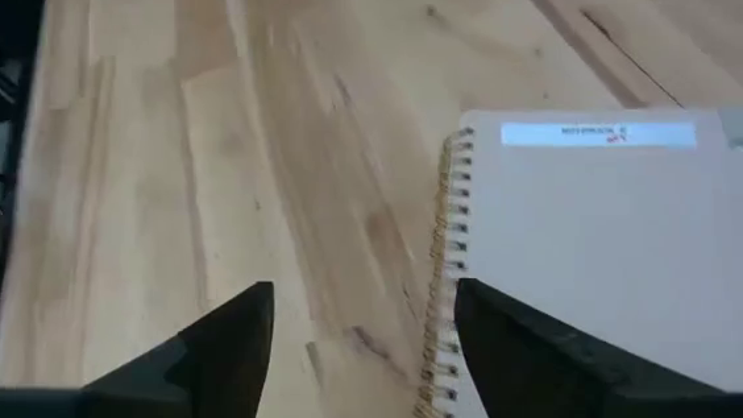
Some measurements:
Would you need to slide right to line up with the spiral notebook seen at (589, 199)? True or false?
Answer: True.
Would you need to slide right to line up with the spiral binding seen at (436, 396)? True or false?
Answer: True.
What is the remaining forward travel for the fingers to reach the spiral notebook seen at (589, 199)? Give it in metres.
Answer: 0.082 m or so.
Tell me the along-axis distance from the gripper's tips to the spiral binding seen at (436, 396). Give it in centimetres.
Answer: Looks like 3.9 cm.
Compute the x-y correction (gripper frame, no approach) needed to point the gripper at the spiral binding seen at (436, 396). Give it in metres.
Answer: It's 0.034 m right and 0.068 m down.
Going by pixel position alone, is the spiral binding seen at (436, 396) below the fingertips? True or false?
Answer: True.
